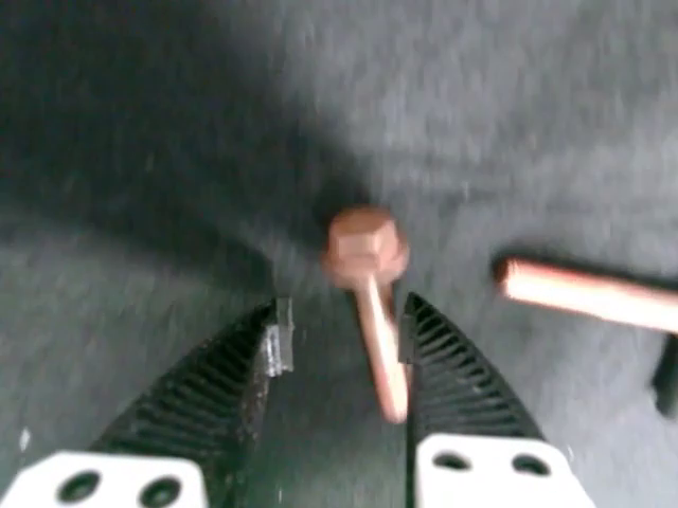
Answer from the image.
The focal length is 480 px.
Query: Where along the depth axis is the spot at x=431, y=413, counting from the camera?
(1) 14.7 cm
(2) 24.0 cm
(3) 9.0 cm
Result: 3
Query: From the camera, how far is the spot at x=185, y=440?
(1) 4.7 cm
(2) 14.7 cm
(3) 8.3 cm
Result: 3
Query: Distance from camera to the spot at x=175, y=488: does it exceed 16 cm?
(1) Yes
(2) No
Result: 2
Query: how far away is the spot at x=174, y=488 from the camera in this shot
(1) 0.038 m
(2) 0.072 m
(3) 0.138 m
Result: 2
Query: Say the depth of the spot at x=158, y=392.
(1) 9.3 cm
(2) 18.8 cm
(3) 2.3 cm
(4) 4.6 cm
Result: 1
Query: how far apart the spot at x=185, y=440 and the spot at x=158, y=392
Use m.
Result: 0.014 m
